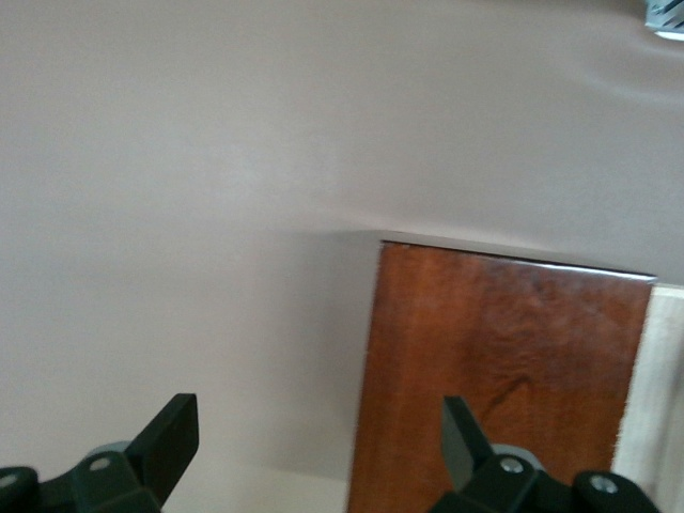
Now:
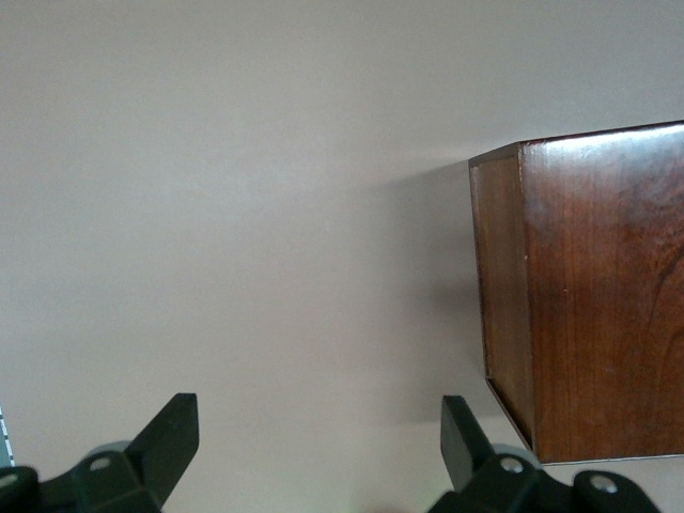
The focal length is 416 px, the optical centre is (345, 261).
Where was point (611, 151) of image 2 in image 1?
[467, 273]
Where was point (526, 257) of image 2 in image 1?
[367, 352]
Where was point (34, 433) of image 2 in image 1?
out of view
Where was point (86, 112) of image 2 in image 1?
[31, 92]
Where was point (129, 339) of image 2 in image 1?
[23, 318]
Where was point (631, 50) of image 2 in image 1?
[556, 167]
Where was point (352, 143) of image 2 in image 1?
[275, 187]
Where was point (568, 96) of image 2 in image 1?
[489, 195]
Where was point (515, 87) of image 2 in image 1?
[441, 173]
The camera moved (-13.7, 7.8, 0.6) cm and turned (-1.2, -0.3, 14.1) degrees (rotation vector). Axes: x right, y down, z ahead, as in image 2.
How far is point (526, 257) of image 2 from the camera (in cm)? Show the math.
Same point in image 1: (367, 352)
Lens distortion: small
Without the rotation = (367, 352) rotated by (1.2, 0.3, -14.1) degrees = (389, 335)
Parallax in x = 389 − 526 = -137 px
Pixels from centre = 389 − 345 = 44 px
Depth = (focal length × move right − pixels from centre × move ahead) / parallax = (416 × (-13.7) − 44 × 0.6) / (-137) = (-5699.2 − 26.4) / (-137) = -5725.6 / (-137) = 41.8 cm
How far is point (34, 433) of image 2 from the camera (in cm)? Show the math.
Same point in image 1: out of view, so can't triangulate
Estimated depth ≈ 72.1 cm
